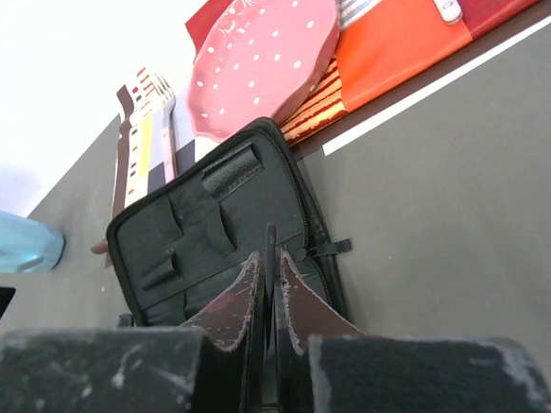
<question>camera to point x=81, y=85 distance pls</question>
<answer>Approx. 23 in.</answer>
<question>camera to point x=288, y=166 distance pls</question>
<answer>Approx. 11 in.</answer>
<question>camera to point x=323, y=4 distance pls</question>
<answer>Approx. 13 in.</answer>
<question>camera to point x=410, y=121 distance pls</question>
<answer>Approx. 10 in.</answer>
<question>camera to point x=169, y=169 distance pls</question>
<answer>Approx. 17 in.</answer>
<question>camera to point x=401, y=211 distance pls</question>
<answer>Approx. 9 in.</answer>
